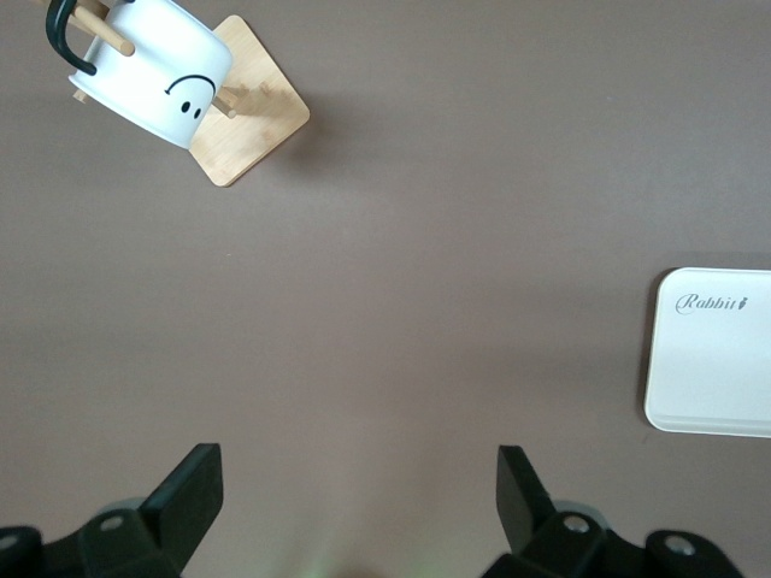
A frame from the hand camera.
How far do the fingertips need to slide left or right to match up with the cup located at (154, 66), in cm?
left by 16.0
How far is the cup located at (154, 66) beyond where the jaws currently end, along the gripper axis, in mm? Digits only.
189
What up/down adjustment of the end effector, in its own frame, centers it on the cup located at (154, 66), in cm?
up by 21.1
